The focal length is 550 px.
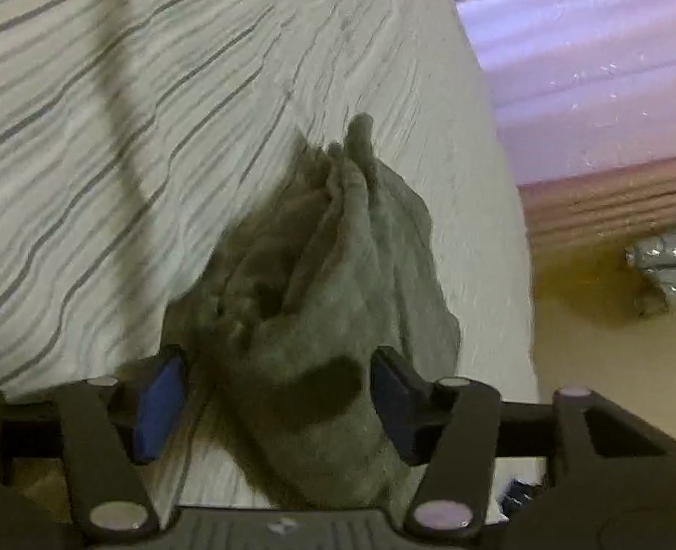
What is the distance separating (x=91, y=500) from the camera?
64 millimetres

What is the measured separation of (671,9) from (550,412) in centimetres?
196.5

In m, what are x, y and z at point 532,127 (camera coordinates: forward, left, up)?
(1.793, -0.689, 0.505)

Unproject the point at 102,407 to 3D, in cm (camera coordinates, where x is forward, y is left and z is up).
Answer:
(8.9, 4.1, -2.4)

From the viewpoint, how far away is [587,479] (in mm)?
68

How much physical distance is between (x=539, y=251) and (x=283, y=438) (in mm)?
2043

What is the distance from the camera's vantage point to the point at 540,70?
165.7 centimetres

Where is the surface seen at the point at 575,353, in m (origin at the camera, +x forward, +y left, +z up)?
(2.131, -0.993, -0.335)

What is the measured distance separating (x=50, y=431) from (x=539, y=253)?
213.8 centimetres

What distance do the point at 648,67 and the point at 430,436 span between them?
1976mm

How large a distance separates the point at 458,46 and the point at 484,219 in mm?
370

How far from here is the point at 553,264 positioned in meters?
2.10

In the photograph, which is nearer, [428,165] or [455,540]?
[455,540]

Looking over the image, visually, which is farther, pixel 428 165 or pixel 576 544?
pixel 428 165

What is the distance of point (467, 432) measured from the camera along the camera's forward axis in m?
0.09

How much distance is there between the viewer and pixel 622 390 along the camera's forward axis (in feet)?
6.33

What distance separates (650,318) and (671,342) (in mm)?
138

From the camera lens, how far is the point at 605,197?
184.0 centimetres

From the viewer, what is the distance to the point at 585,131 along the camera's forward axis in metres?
1.76

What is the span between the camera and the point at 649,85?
162.6 cm
